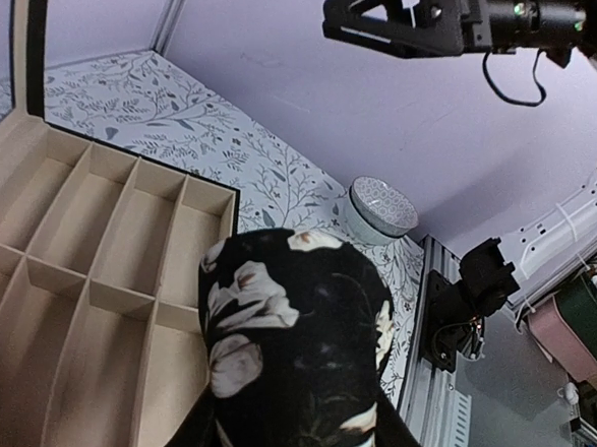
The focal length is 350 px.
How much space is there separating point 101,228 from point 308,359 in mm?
332

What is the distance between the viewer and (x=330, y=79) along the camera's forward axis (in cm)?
61.5

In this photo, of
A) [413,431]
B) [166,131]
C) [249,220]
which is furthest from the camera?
[166,131]

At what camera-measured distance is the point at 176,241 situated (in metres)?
0.364

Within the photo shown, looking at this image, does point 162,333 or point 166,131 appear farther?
point 166,131

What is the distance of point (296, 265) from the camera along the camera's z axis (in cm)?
7.7

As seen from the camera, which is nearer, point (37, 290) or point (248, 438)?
point (248, 438)

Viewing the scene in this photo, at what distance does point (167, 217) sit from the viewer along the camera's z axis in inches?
14.90

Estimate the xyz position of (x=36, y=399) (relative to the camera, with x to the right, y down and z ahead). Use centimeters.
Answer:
(-19.7, 13.6, 18.7)

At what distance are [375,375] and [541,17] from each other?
252 millimetres

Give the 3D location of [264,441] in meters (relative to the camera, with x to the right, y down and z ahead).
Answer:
(-0.006, 0.041, 0.057)

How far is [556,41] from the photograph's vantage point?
182mm

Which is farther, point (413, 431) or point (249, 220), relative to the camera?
point (249, 220)

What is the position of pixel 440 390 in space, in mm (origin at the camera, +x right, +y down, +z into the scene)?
(192, 226, 405)

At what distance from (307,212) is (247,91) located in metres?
0.327

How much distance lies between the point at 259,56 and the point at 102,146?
0.420 meters

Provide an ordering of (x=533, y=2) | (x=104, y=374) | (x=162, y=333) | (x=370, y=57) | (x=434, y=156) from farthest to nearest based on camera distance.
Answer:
(x=434, y=156) → (x=370, y=57) → (x=162, y=333) → (x=104, y=374) → (x=533, y=2)

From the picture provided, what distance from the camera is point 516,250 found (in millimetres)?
400

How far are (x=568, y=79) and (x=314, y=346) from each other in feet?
2.177

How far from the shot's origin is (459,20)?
150mm

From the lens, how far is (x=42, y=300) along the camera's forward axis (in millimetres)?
240

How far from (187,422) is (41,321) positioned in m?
0.253

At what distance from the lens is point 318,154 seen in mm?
695
